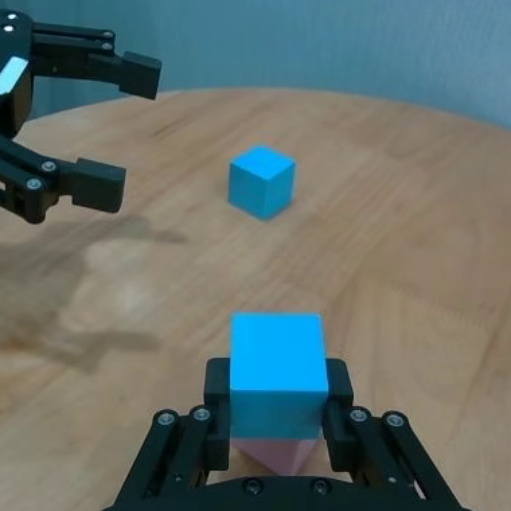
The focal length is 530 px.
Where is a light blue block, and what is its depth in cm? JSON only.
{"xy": [277, 369], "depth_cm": 15.2}
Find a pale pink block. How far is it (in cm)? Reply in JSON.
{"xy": [284, 456], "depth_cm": 19.5}
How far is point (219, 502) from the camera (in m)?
0.11
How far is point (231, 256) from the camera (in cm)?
30.4
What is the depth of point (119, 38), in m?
0.89
